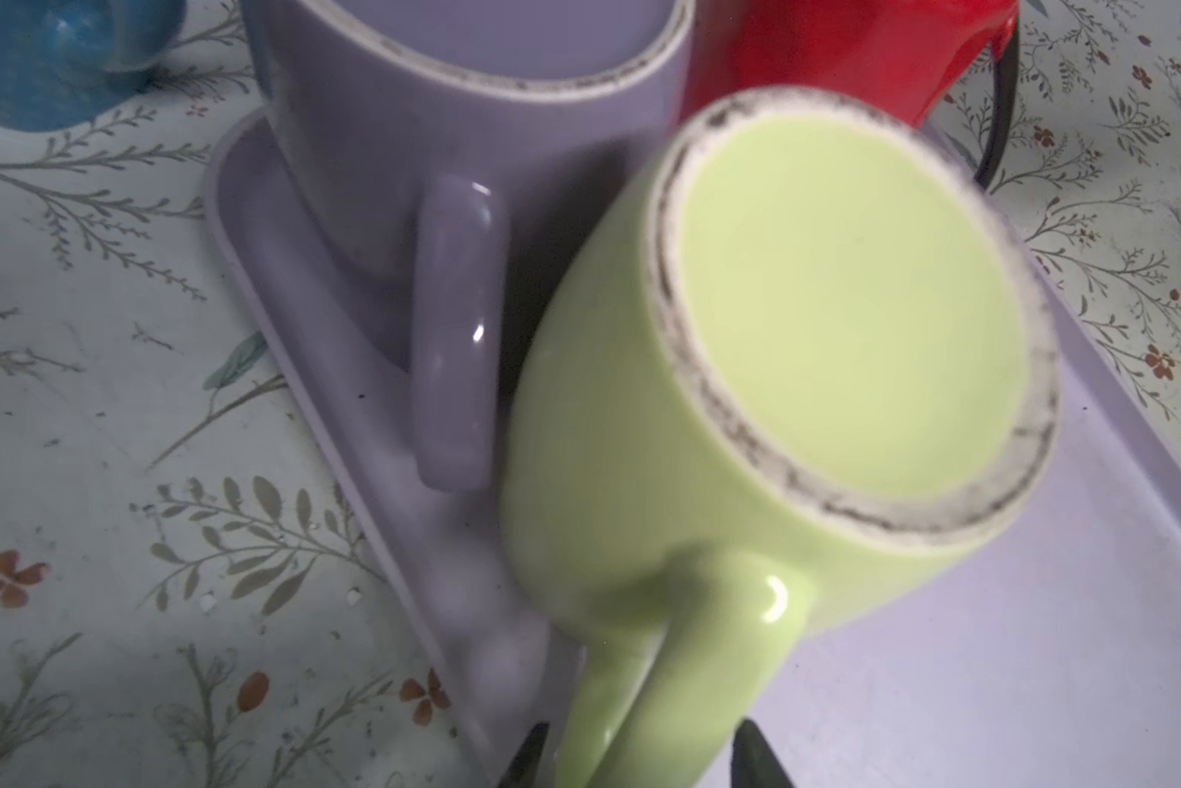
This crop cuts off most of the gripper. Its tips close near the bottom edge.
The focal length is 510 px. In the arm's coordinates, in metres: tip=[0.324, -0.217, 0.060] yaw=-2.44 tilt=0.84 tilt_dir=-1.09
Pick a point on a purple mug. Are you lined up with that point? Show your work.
Purple mug: pixel (399, 143)
Where the gripper would land if lowered straight down: (638, 755)
Offset right in the image: about -0.048 m
Offset up in the image: about 0.086 m
Image right, in the arm's axes = (cos(yaw), sin(yaw)) = (cos(-2.44), sin(-2.44)) = (-0.764, -0.645)
Image up, in the arm's axes = (-sin(yaw), cos(yaw)) = (0.645, -0.764)
Move = offset right * image right + offset up * image up = -0.048 * (-0.764, -0.645) + 0.086 * (0.645, -0.764) = (0.092, -0.035) m
New position = tip + move = (0.324, -0.217) + (0.092, -0.035) = (0.416, -0.252) m
Length of the move = sqrt(0.092^2 + (-0.035)^2) = 0.098 m
Lined up (within 0.02 m)? 0.098 >= 0.02, so no
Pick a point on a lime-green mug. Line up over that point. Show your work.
Lime-green mug: pixel (741, 380)
Where the gripper would land if lowered straight down: (638, 755)
Offset right in the image: about -0.004 m
Offset up in the image: about 0.042 m
Image right, in the arm's axes = (cos(yaw), sin(yaw)) = (cos(-2.44), sin(-2.44)) = (-0.764, -0.645)
Image up, in the arm's axes = (-sin(yaw), cos(yaw)) = (0.645, -0.764)
Move = offset right * image right + offset up * image up = -0.004 * (-0.764, -0.645) + 0.042 * (0.645, -0.764) = (0.030, -0.030) m
New position = tip + move = (0.324, -0.217) + (0.030, -0.030) = (0.354, -0.247) m
Length of the move = sqrt(0.030^2 + (-0.030)^2) = 0.042 m
Lined up before the move (within 0.02 m)? 0.042 >= 0.02, so no
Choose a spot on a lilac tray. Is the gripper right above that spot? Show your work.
Lilac tray: pixel (1019, 754)
Where the gripper would land if lowered straight down: (638, 755)
Offset right in the image: about 0.139 m
Offset up in the image: about -0.012 m
Image right, in the arm's axes = (cos(yaw), sin(yaw)) = (cos(-2.44), sin(-2.44)) = (-0.764, -0.645)
Image up, in the arm's axes = (-sin(yaw), cos(yaw)) = (0.645, -0.764)
Move = offset right * image right + offset up * image up = 0.139 * (-0.764, -0.645) + (-0.012) * (0.645, -0.764) = (-0.114, -0.080) m
New position = tip + move = (0.324, -0.217) + (-0.114, -0.080) = (0.210, -0.297) m
Length of the move = sqrt((-0.114)^2 + (-0.080)^2) = 0.139 m
Lined up (within 0.02 m)? 0.139 >= 0.02, so no
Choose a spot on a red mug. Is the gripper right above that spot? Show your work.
Red mug: pixel (821, 48)
Where the gripper would land if lowered straight down: (638, 755)
Offset right in the image: about 0.045 m
Offset up in the image: about 0.161 m
Image right, in the arm's axes = (cos(yaw), sin(yaw)) = (cos(-2.44), sin(-2.44)) = (-0.764, -0.645)
Image up, in the arm's axes = (-sin(yaw), cos(yaw)) = (0.645, -0.764)
Move = offset right * image right + offset up * image up = 0.045 * (-0.764, -0.645) + 0.161 * (0.645, -0.764) = (0.069, -0.152) m
New position = tip + move = (0.324, -0.217) + (0.069, -0.152) = (0.393, -0.369) m
Length of the move = sqrt(0.069^2 + (-0.152)^2) = 0.167 m
Lined up (within 0.02 m)? 0.167 >= 0.02, so no
